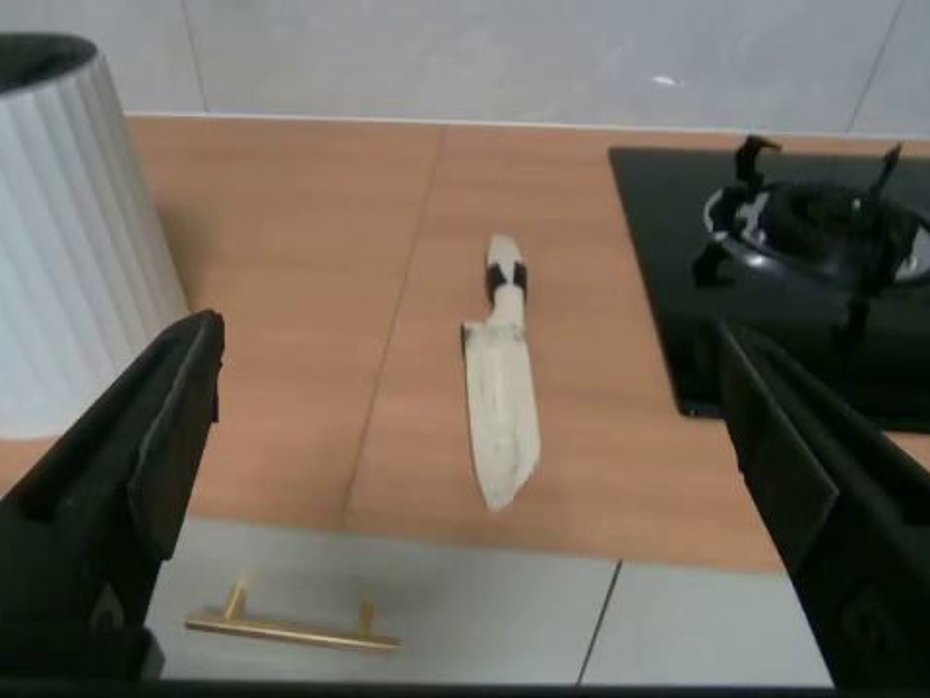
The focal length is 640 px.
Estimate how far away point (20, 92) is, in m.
0.297
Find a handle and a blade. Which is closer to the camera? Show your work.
Handle: at (504, 258), depth ≈ 49.1 cm
Blade: at (495, 348), depth ≈ 41.8 cm
Comparison: 41.8 < 49.1
Closer: blade
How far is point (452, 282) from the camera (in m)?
0.492
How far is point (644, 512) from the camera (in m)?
0.344
